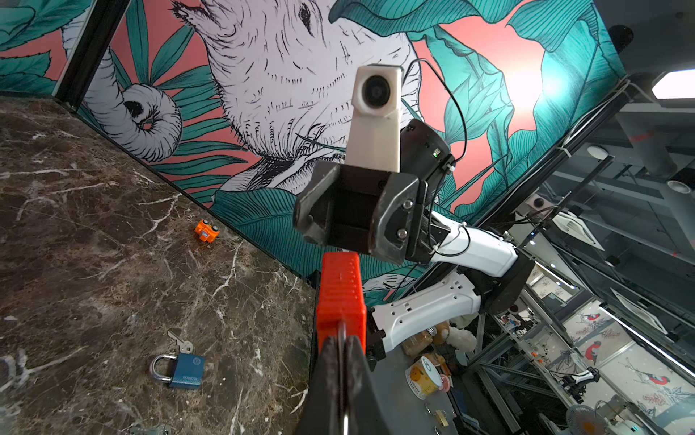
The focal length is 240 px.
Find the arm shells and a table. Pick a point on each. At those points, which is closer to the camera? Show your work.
Arm shells: pixel (425, 316), depth ≈ 43.3 cm
Table: pixel (94, 244), depth ≈ 36.0 cm
Comparison: 36.0 < 43.3
Closer to the camera: table
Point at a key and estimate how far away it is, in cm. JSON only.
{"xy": [182, 344], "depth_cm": 34.6}
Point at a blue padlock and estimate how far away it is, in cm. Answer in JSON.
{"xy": [187, 370], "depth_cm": 31.7}
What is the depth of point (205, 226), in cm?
51.3
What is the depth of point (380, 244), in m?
0.150
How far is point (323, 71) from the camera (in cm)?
58.4
